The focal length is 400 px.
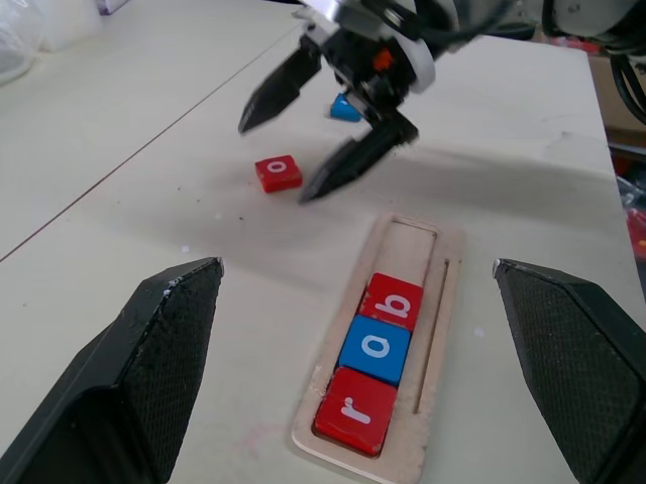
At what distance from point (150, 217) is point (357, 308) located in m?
0.15

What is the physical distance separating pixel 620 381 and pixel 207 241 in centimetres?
22.8

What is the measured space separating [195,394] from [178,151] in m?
0.27

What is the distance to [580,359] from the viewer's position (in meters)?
0.07

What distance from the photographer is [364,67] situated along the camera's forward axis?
231 millimetres

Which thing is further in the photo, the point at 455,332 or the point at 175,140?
the point at 175,140

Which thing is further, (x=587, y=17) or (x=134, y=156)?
(x=134, y=156)

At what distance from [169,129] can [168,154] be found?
0.124ft

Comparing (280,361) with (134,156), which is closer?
(280,361)

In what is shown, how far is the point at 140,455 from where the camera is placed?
0.208 ft

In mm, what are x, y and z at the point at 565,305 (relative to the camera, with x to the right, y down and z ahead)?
(46, 11, 74)

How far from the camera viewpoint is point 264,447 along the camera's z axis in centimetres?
16.9

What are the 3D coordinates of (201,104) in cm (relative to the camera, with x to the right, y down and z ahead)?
(-11.1, -13.3, 37.0)

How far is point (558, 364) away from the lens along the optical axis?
75mm

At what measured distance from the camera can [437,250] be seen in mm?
256

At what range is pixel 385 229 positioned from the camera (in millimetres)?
268

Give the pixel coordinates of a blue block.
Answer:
[343,110]

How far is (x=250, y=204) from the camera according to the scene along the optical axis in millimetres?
281
